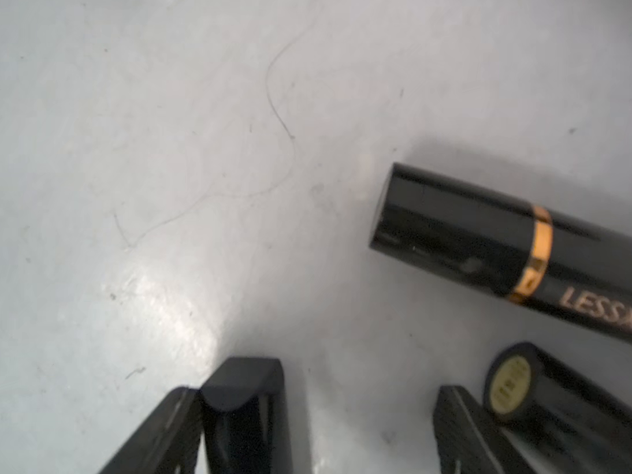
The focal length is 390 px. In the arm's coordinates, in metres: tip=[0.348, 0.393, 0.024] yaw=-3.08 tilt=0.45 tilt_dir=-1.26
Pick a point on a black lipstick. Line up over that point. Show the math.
Black lipstick: at (250, 433)
Spot straight below the gripper: (320, 397)
Offset right in the image ≈ -0.014 m
Offset up in the image ≈ 0.002 m
Image right, in the arm's axes = (cos(yaw), sin(yaw)) = (cos(-3.08), sin(-3.08)) = (-0.998, -0.062)
Image up, in the arm's axes = (-sin(yaw), cos(yaw)) = (0.062, -0.998)
Move = offset right · image right + offset up · image up = -0.014 · (-0.998, -0.062) + 0.002 · (0.062, -0.998) = (0.014, -0.001) m
New position = tip + move = (0.348, 0.393) + (0.014, -0.001) = (0.362, 0.392) m
Length of the move = √(0.014² + (-0.001)²) = 0.014 m
Lined up before moving (within 0.02 m)? 0.014 < 0.02, so yes
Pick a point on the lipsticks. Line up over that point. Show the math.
Lipsticks: at (588, 277)
Spot straight below the gripper: (320, 397)
Offset right in the image ≈ 0.052 m
Offset up in the image ≈ 0.036 m
Image right, in the arm's axes = (cos(yaw), sin(yaw)) = (cos(-3.08), sin(-3.08)) = (-0.998, -0.062)
Image up, in the arm's axes = (-sin(yaw), cos(yaw)) = (0.062, -0.998)
Move = offset right · image right + offset up · image up = 0.052 · (-0.998, -0.062) + 0.036 · (0.062, -0.998) = (-0.050, -0.039) m
New position = tip + move = (0.348, 0.393) + (-0.050, -0.039) = (0.298, 0.354) m
Length of the move = √((-0.050)² + (-0.039)²) = 0.063 m
Lined up before moving (within 0.02 m)? 0.063 ≥ 0.02, so no
